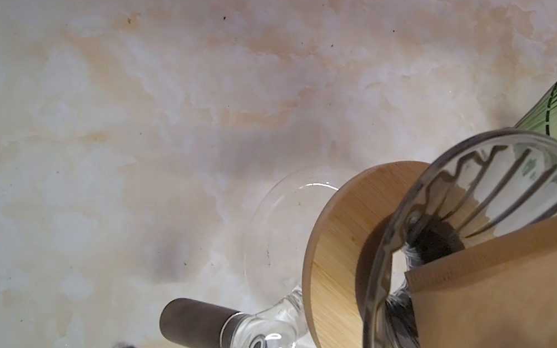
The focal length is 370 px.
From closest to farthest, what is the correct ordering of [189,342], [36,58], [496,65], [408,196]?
[408,196], [189,342], [36,58], [496,65]

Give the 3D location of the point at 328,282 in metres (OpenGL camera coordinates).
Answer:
(0.021, -0.041, -0.152)

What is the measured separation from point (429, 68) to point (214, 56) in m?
0.18

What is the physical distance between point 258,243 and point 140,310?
0.08 metres

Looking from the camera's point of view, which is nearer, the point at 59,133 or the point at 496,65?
the point at 59,133

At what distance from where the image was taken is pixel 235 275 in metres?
0.27

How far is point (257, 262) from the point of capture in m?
0.27

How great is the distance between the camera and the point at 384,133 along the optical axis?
29.6 cm

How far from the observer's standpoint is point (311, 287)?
150 mm

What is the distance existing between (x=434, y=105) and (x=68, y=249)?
28.8 centimetres

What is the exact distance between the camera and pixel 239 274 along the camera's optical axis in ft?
0.87

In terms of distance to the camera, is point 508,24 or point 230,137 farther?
point 508,24

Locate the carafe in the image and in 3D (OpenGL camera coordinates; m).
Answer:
[277,217], at (0.001, -0.029, -0.273)

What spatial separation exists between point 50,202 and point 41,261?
0.03 m

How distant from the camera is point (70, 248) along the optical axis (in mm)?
242

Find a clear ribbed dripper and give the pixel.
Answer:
(491, 182)

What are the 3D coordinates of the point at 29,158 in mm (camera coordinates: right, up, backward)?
(-146, 9, -239)

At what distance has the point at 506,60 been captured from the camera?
331mm

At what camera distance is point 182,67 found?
262 millimetres
